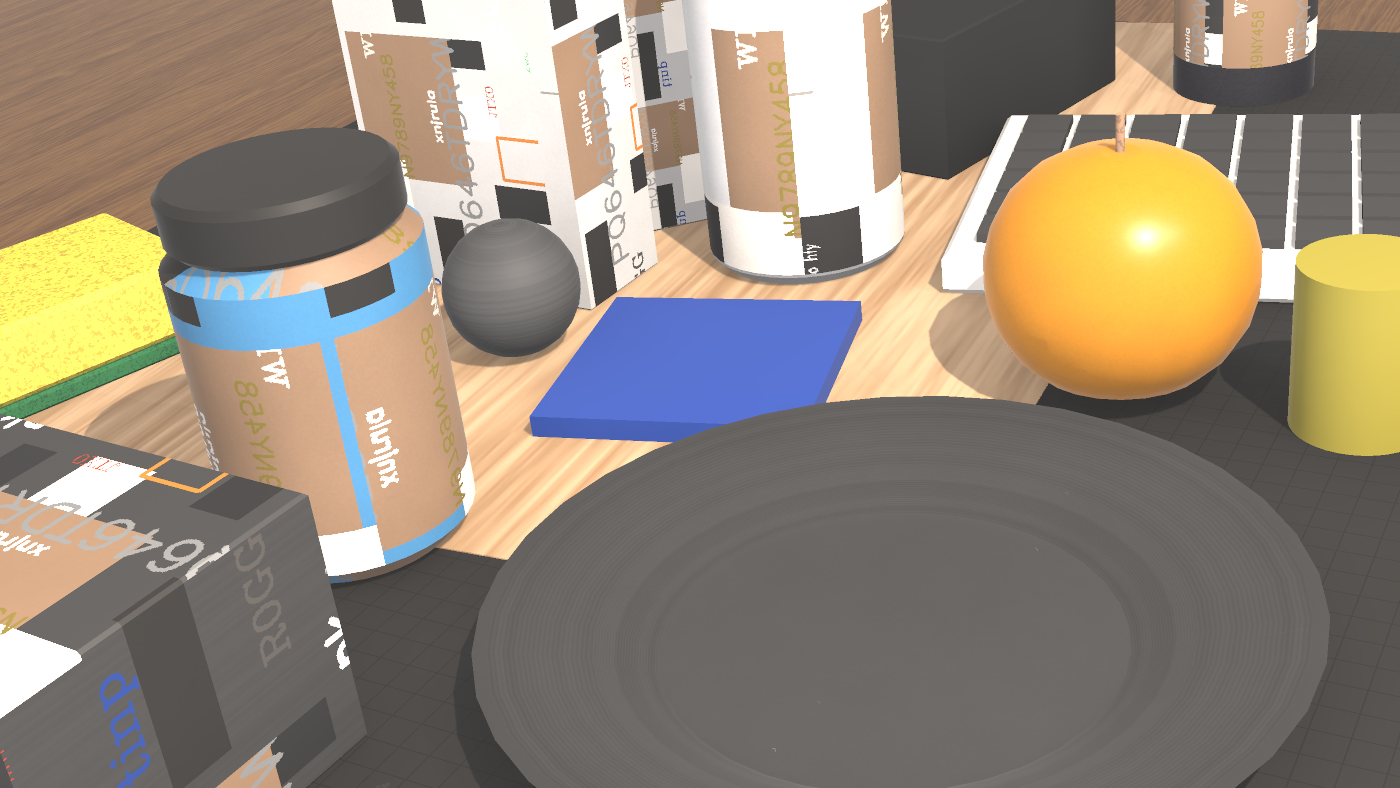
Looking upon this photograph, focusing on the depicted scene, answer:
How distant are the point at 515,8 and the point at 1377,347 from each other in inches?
10.49

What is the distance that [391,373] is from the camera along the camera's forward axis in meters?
0.421

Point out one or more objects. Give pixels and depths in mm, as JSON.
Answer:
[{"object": "ball", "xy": [511, 287], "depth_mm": 523}, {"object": "plate", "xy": [904, 610], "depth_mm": 400}]

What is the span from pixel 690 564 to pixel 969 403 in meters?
0.089

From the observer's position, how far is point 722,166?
56.5 cm

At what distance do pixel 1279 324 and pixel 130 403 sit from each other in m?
0.350

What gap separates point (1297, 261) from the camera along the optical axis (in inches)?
17.45

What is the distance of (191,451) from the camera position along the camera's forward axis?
51.7 centimetres

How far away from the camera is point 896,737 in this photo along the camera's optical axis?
1.183 ft

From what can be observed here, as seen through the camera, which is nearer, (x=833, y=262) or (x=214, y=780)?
(x=214, y=780)

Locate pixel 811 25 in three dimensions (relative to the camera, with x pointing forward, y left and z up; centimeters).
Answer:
(53.2, -3.4, 11.1)

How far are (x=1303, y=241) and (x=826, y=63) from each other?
5.98 inches

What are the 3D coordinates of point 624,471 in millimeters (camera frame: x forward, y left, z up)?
(447, 19, -20)

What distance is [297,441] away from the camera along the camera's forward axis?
0.419m

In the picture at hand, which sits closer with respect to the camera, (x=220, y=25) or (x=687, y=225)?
(x=687, y=225)

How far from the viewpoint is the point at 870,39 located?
0.544 m

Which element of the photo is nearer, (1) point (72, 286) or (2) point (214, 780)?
(2) point (214, 780)

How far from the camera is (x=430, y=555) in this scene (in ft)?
1.482
